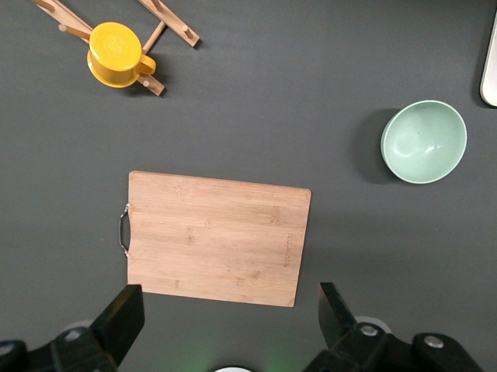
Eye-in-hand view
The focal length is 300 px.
whats the distance to the bamboo cutting board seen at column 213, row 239 from the gripper fingers
I need it in cm. Use a full sentence.
=> The gap between the jaw tips and the bamboo cutting board is about 40.6 cm.
